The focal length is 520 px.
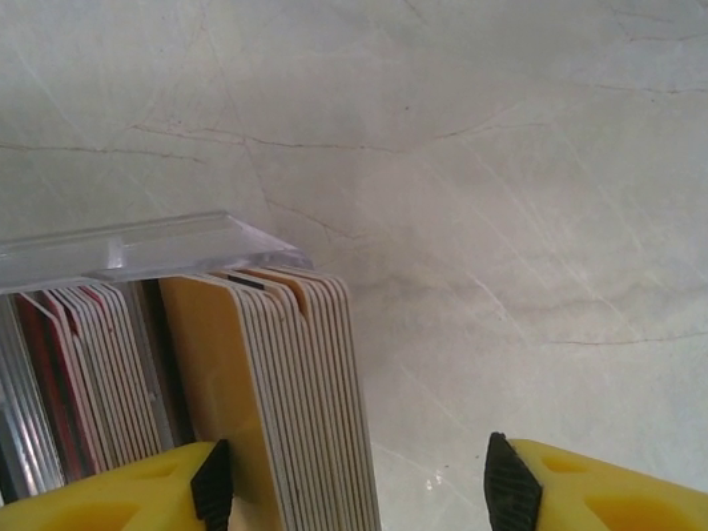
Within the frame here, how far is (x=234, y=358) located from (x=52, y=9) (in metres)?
0.11

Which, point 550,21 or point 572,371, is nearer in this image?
point 550,21

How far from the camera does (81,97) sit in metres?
0.14

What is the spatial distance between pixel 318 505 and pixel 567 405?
113 millimetres

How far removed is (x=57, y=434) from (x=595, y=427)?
0.15 m

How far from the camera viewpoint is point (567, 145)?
5.87 inches

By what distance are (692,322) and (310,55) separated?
0.466 ft

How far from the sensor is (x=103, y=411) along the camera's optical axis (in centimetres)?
9.1

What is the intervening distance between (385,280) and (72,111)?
0.315ft

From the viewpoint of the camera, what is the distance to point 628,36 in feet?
0.47

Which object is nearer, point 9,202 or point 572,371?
point 9,202

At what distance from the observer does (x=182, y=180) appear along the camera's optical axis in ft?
0.47

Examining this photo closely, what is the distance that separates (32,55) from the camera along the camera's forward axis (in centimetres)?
13.3

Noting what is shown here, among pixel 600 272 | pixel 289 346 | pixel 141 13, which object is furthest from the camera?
pixel 600 272

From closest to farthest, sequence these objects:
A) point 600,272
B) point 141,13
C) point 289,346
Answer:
point 289,346, point 141,13, point 600,272

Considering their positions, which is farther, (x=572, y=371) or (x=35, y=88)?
(x=572, y=371)

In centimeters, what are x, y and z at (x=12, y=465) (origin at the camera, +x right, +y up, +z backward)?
(-6.5, -3.8, -9.8)

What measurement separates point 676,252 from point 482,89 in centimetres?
7.8

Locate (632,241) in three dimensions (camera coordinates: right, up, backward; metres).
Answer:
(0.084, 0.007, -0.157)

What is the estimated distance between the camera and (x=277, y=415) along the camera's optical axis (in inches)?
3.13

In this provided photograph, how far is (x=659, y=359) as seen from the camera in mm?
166

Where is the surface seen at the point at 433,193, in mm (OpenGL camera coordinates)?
(22, 20, -149)

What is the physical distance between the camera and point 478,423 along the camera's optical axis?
0.17 meters
